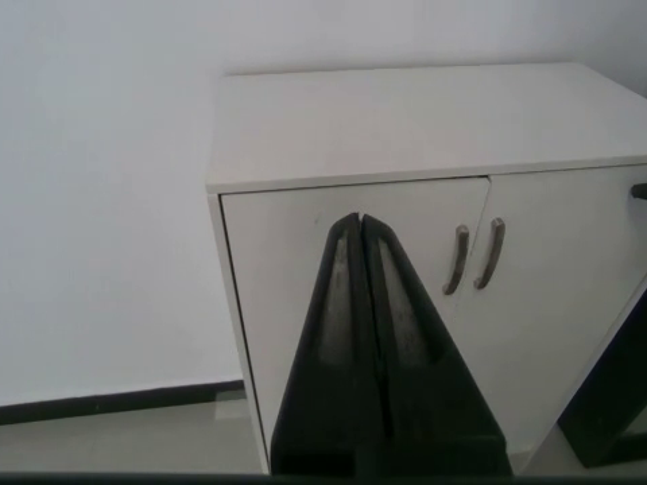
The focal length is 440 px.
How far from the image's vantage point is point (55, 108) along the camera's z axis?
57.4cm

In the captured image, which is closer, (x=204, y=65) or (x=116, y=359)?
(x=204, y=65)

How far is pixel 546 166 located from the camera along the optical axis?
0.39m

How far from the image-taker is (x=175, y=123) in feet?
1.99

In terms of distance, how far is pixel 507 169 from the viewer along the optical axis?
38.8cm

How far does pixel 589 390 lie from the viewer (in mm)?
849

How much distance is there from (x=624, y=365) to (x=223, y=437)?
0.80 metres

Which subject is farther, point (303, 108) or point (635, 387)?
point (635, 387)

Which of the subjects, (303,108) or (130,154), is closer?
(303,108)

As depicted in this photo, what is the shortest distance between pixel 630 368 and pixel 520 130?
55.6 centimetres

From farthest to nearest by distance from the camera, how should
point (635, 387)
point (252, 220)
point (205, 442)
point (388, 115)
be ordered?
1. point (205, 442)
2. point (635, 387)
3. point (388, 115)
4. point (252, 220)

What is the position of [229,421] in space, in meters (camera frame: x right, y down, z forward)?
(-0.210, 0.397, 0.971)

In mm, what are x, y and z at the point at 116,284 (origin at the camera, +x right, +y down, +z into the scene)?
(-362, 74, 762)

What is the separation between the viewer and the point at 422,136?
1.386ft

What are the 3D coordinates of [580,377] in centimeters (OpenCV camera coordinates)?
(38.4, 20.3, 65.1)

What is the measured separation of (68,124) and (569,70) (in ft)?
2.24

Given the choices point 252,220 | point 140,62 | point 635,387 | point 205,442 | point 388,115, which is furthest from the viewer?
point 205,442

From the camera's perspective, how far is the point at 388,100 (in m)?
0.49

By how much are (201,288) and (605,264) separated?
623 millimetres

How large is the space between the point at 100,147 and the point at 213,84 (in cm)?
18.5

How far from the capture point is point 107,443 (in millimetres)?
934

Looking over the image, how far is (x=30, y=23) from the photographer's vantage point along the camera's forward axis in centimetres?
51.4

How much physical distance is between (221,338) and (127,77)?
0.52m
